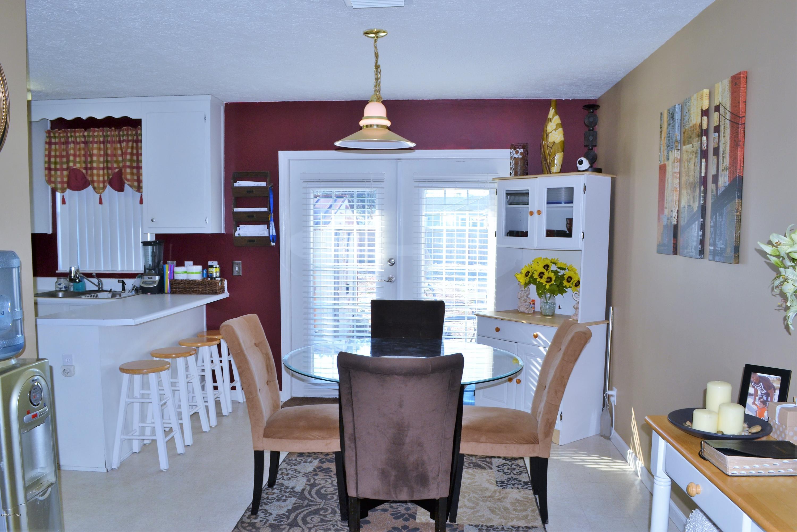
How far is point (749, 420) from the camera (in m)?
1.990
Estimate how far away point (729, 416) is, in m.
2.038
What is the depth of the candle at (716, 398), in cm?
215.1
